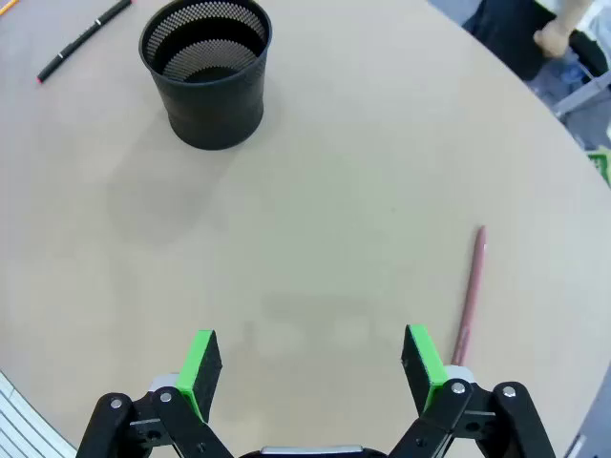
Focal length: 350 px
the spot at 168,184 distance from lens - 0.26 meters
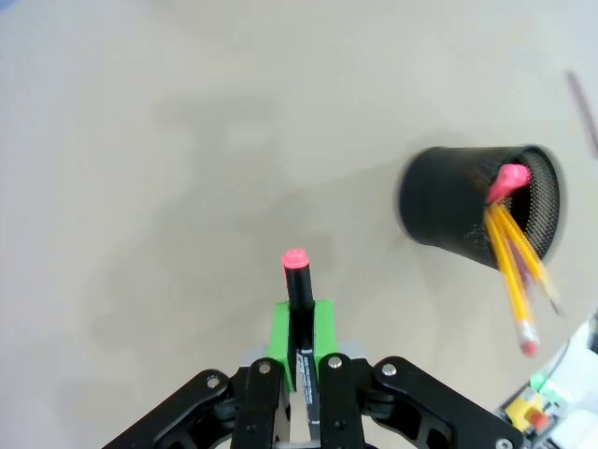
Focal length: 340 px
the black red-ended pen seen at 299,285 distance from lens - 0.14 meters
